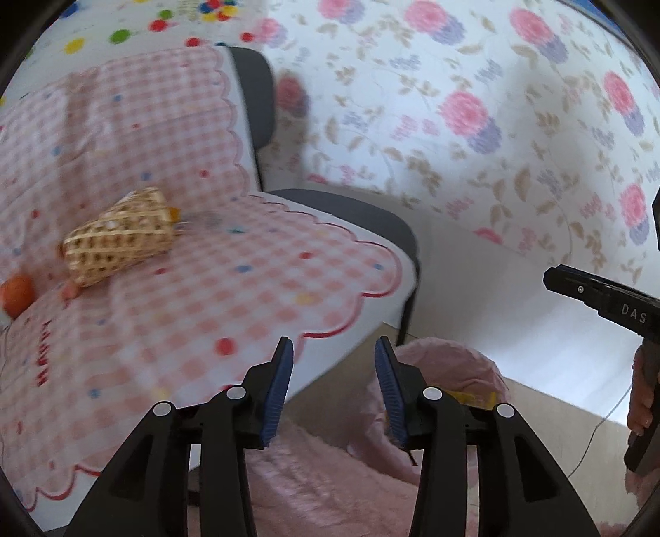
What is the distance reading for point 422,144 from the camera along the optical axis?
507 millimetres

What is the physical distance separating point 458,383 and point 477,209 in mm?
393

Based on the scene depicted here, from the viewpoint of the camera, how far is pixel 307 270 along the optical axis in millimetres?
272

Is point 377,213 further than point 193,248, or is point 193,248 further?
point 377,213

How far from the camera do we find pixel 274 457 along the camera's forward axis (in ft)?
0.685

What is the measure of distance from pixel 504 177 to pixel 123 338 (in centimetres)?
69.0

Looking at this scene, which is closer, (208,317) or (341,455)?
(208,317)

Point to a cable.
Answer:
[598,426]

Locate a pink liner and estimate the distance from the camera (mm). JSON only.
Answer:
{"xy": [450, 364], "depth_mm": 448}

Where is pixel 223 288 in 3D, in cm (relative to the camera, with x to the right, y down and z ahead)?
(-10.7, 0.7, 23.5)

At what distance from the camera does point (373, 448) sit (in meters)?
0.300

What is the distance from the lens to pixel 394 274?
11.26 inches

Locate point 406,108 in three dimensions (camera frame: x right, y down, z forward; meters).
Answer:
(0.175, -0.407, 0.477)

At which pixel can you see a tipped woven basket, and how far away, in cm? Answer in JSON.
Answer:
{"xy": [120, 244], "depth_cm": 20.4}

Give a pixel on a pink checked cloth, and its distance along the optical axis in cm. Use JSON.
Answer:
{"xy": [231, 298], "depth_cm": 22.5}

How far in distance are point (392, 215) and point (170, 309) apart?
345mm

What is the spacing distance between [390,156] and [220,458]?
2.134 ft

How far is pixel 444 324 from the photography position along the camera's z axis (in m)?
0.726

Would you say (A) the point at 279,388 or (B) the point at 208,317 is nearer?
(A) the point at 279,388

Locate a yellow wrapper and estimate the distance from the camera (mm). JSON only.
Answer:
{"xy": [474, 399], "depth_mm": 406}

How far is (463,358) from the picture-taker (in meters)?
0.430

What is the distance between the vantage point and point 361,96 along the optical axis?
0.513 metres

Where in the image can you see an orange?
(17,295)
